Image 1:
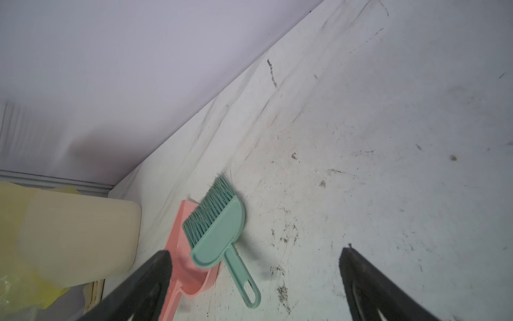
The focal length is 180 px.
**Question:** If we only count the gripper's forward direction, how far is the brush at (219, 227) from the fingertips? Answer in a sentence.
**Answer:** The axial distance from the jaws to the brush at (219, 227) is 5.8 inches.

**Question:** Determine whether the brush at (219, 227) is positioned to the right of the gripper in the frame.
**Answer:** no

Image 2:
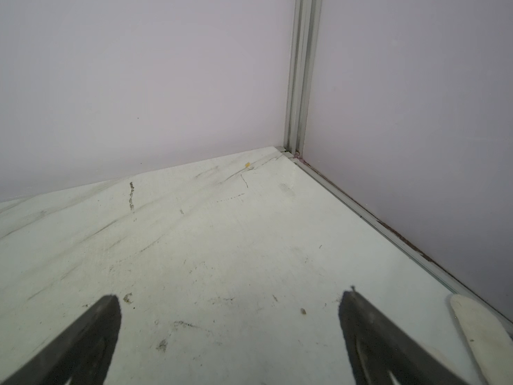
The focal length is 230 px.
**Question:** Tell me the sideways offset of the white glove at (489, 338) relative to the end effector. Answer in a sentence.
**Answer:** For the fingers to line up with the white glove at (489, 338), the hand should shift 7.9 inches to the right.

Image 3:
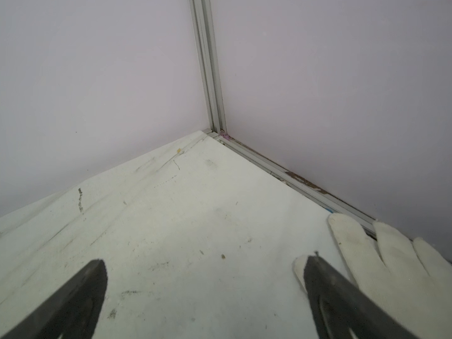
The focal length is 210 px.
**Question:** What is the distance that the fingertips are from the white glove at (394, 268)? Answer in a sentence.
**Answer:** The distance separating the white glove at (394, 268) from the fingertips is 8.0 inches.

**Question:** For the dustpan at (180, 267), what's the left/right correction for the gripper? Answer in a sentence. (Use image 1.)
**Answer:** The left-right offset of the dustpan at (180, 267) with respect to the end effector is 5.4 inches to the left.

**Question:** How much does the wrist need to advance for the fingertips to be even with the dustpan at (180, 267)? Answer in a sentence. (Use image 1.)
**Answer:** Along where the gripper points, the separation between its tips and the dustpan at (180, 267) is 6.3 inches.

